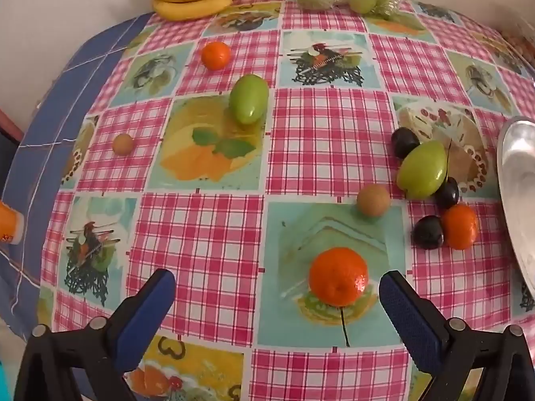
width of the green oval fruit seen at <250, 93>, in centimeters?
3.7
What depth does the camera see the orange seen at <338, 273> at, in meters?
0.146
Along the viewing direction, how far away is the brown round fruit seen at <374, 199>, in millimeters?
174
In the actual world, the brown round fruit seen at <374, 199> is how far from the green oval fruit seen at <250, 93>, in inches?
5.6
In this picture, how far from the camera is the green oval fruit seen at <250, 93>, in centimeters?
20.8
